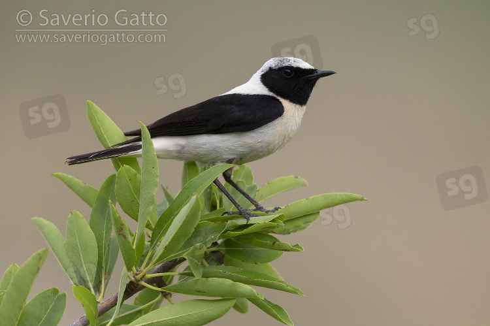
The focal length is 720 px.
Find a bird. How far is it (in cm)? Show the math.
Position in the image: (230, 125)
Opposite edges: (69, 164), (334, 72)
Size in the image = √((334 − 69)² + (164 − 72)²) = 281 px
Real size ≈ 16.1 cm
Depth = focal length × real size / size in the image = 720 × 16.1 / 281 = 41.3 cm
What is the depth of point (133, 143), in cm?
36.1
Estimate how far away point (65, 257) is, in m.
0.30
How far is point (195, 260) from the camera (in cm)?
28.5
